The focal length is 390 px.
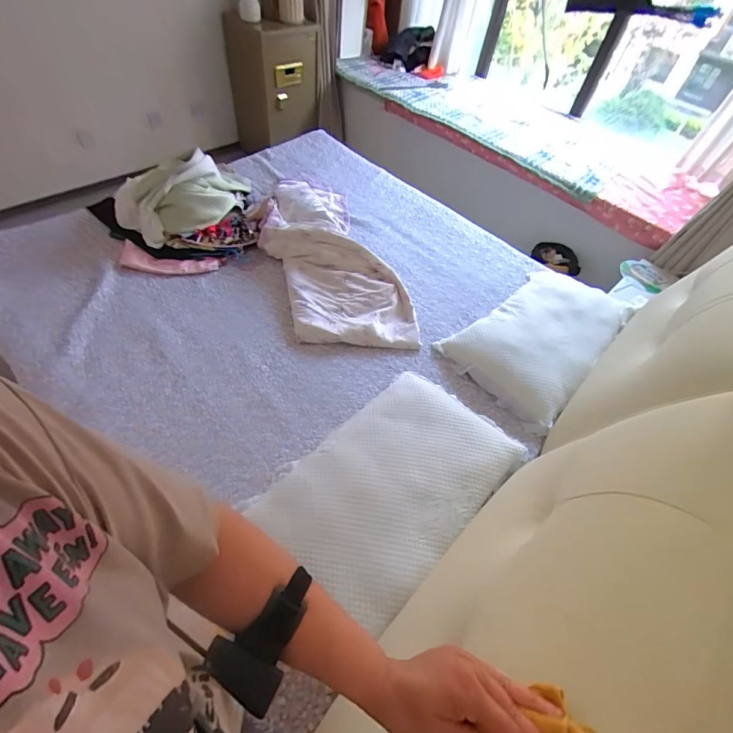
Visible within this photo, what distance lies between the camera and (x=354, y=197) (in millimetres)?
1869

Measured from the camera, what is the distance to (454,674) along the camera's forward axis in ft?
1.16

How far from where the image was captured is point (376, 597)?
0.83 metres

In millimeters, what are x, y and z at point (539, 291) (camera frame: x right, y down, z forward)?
(643, -278, 1460)

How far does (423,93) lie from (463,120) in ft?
1.13

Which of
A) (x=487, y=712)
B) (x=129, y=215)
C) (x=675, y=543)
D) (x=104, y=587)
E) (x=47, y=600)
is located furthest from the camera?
(x=129, y=215)

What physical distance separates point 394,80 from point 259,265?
5.387ft

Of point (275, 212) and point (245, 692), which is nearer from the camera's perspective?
point (245, 692)

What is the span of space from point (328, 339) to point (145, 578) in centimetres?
106.8

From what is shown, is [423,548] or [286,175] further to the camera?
[286,175]

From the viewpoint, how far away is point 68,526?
0.750 feet

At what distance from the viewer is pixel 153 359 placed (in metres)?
1.22

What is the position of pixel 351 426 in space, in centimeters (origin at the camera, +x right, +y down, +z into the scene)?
(-4.2, 16.5, 108.5)

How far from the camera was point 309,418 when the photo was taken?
1.17 m

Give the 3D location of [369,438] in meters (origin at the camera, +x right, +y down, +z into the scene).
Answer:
(0.009, 0.191, 1.045)

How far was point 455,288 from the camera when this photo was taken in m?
1.57

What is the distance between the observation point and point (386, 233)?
1.68 metres

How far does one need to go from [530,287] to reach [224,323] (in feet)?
3.71

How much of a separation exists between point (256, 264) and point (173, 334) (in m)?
0.43

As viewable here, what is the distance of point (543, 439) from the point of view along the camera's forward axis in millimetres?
1163

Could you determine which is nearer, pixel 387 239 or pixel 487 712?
pixel 487 712

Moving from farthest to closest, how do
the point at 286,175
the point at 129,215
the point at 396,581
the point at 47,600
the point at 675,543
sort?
the point at 286,175
the point at 129,215
the point at 396,581
the point at 675,543
the point at 47,600

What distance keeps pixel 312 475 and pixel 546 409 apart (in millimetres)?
720
